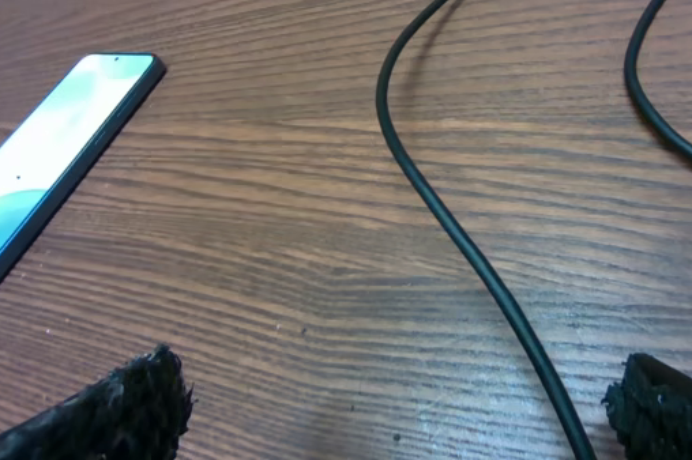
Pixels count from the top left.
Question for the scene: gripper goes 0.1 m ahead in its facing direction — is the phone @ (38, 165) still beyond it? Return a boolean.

True

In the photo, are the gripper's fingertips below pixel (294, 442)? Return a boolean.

False.

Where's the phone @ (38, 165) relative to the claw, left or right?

Left.

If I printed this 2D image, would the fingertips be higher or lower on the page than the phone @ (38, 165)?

Lower.

